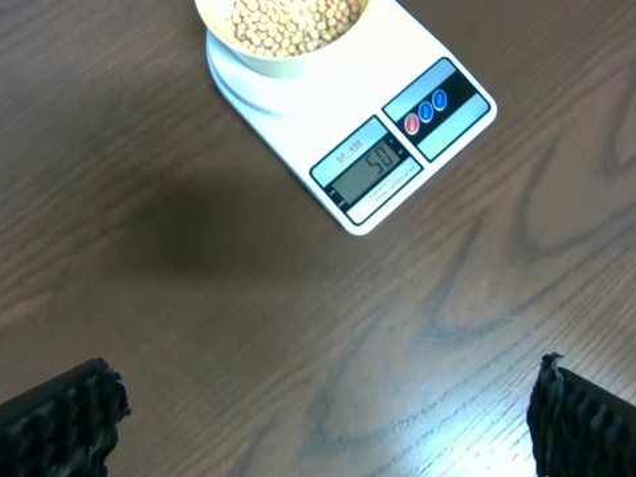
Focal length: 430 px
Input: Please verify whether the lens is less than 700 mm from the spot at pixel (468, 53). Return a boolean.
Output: True
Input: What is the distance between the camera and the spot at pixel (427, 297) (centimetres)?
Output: 31.4 cm
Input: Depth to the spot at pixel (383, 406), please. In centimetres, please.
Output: 30.1 cm
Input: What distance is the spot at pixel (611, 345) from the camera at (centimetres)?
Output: 30.1 cm
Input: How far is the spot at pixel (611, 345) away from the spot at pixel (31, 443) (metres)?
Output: 0.349 m
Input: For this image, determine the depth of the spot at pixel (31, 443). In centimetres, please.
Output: 6.9 cm
